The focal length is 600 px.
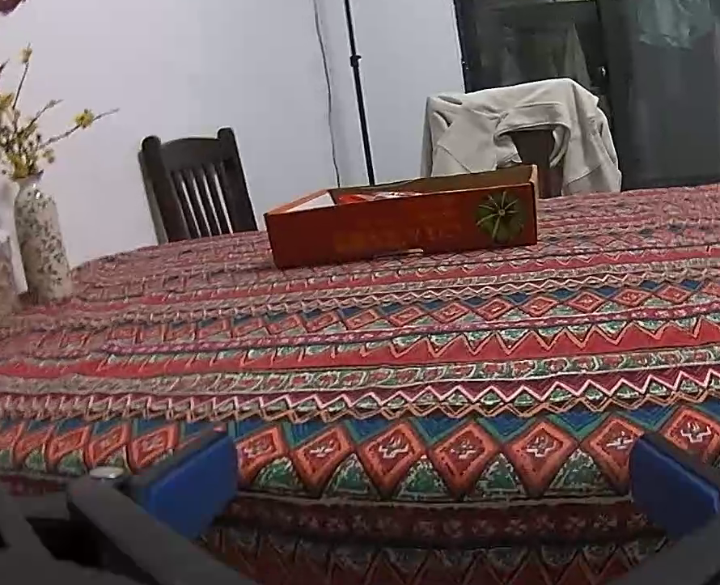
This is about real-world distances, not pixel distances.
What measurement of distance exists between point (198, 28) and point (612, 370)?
1494 mm

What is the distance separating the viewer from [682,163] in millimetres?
2271

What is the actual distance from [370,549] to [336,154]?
2064 mm

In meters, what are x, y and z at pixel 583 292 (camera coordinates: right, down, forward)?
(0.180, 0.000, 0.462)

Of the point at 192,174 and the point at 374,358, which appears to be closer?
the point at 374,358

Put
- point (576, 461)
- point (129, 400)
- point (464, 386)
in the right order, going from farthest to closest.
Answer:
1. point (129, 400)
2. point (464, 386)
3. point (576, 461)

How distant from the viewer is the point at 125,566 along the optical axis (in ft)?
0.226

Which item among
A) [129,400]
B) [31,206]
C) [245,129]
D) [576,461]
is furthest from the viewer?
[245,129]

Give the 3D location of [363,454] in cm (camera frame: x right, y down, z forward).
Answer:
(0.1, 7.8, 28.4)

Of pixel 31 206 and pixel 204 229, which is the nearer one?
pixel 31 206

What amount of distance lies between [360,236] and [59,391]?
39.2cm

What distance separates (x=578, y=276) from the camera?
1.653 ft

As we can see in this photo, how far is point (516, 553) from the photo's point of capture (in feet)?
0.819

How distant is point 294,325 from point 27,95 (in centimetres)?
78.9

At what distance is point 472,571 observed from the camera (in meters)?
0.255

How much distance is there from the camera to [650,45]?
2.184 meters

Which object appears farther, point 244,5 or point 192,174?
point 244,5

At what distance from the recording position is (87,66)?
1081 mm

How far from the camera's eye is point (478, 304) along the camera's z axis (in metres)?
0.479

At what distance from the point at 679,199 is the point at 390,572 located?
0.748 metres

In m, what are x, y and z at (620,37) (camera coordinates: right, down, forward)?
(1.001, -1.019, 2.064)

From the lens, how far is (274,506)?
283 millimetres

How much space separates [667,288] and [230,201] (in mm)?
1299
